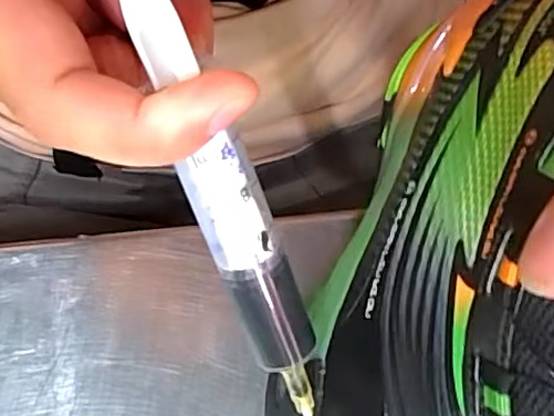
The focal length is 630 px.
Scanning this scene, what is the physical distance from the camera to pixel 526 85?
0.547 ft

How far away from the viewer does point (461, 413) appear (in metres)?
0.156

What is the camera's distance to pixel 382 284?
0.180 metres

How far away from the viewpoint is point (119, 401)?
0.222 m

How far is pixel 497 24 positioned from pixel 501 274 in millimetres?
82

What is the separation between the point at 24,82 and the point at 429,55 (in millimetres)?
151

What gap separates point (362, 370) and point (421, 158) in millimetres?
63

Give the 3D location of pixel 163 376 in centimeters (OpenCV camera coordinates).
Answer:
(-4.2, 6.0, 22.6)

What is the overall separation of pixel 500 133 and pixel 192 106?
0.093 meters

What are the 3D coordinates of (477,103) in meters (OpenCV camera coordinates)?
(0.056, -0.030, 0.183)

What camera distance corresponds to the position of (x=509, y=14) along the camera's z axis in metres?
0.190

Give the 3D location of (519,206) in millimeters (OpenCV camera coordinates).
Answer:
(56, -1, 154)

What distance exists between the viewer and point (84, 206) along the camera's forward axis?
41.7 cm

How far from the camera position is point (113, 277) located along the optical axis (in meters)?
0.237

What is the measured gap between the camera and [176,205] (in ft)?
1.370

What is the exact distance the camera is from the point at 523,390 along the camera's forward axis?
0.150 metres
